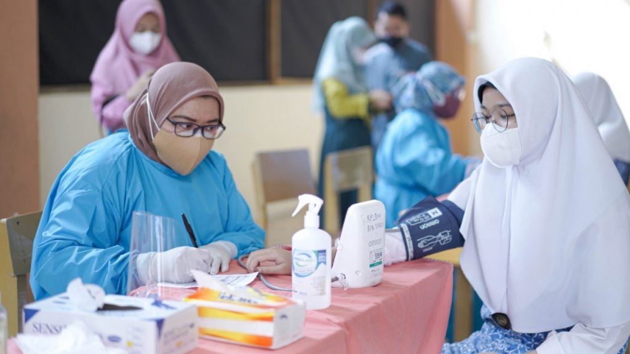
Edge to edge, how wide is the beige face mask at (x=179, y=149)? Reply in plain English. My estimate is 13 centimetres.
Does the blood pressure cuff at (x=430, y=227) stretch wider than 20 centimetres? no
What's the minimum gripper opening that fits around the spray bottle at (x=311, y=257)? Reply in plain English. Around 7 centimetres across.
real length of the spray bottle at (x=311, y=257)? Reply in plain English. 19 centimetres, roughly.
